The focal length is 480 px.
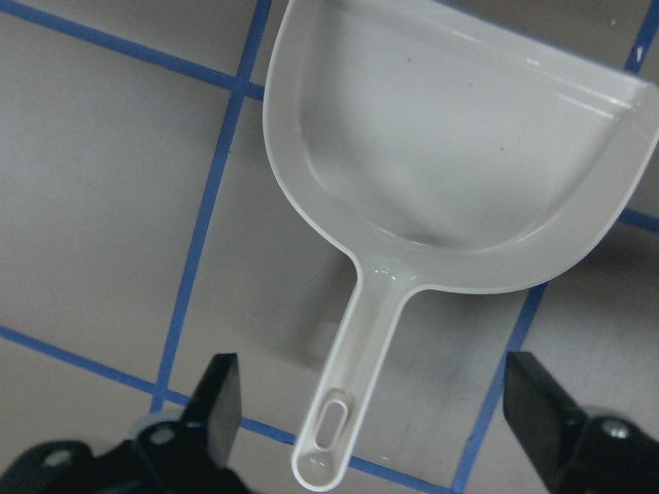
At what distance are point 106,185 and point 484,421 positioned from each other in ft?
1.071

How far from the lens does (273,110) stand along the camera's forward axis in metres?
0.292

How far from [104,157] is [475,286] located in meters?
0.273

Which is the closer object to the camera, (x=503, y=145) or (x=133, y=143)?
(x=503, y=145)

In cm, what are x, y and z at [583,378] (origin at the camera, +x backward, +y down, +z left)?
(-33.9, 9.4, -17.3)

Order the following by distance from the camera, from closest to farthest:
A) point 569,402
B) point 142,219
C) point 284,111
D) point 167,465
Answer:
point 167,465 < point 569,402 < point 284,111 < point 142,219

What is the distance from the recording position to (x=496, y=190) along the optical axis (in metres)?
0.318

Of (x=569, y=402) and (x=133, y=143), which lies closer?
(x=569, y=402)

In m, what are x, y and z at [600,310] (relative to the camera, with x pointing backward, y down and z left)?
(-0.329, 0.044, -0.180)

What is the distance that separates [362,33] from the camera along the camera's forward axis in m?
0.309

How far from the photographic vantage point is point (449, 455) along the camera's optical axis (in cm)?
36.1

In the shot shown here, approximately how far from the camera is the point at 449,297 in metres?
0.340

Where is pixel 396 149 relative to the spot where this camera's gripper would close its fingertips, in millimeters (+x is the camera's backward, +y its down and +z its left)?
(-161, -103, -28)

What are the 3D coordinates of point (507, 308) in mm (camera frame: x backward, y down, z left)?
(-337, 44, -118)

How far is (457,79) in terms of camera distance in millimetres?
308

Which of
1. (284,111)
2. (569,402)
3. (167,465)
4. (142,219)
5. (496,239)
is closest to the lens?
(167,465)

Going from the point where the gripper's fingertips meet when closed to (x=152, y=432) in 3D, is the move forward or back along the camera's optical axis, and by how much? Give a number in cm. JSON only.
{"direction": "back", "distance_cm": 6.2}

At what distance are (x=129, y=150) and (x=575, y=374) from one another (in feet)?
1.164

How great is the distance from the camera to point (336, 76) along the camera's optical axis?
31.5 centimetres

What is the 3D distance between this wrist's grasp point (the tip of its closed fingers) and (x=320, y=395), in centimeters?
12.5

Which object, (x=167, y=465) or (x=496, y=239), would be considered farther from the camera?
(x=496, y=239)

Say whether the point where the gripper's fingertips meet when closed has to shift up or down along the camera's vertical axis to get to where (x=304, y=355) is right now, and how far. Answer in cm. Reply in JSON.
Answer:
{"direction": "down", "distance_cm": 4.3}

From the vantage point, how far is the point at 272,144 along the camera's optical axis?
0.957 feet

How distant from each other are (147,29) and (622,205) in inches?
12.80

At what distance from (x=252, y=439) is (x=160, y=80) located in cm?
27.6

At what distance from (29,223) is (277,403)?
0.233 meters

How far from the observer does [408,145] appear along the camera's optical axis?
31.9 centimetres
